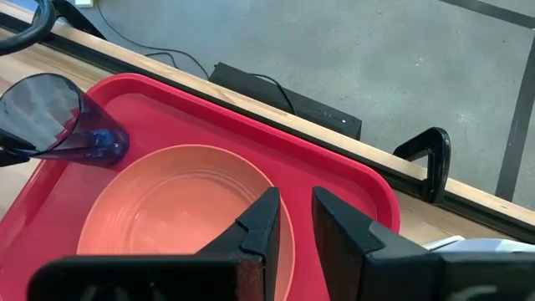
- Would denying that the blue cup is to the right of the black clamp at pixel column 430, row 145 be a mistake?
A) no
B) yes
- A
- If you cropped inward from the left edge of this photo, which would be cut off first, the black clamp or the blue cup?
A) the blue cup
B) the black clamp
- A
